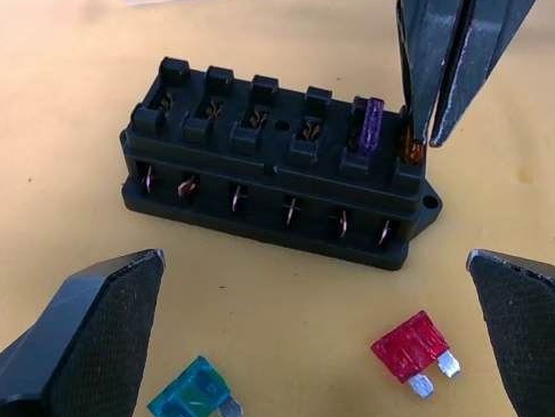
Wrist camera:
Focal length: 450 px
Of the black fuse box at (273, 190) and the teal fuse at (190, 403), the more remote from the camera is the black fuse box.
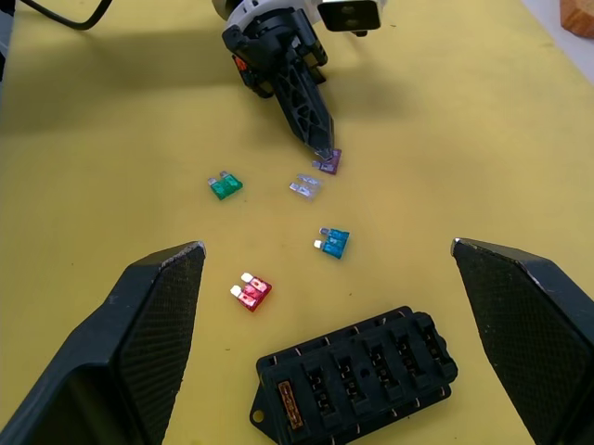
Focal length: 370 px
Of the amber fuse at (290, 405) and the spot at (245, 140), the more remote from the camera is the spot at (245, 140).
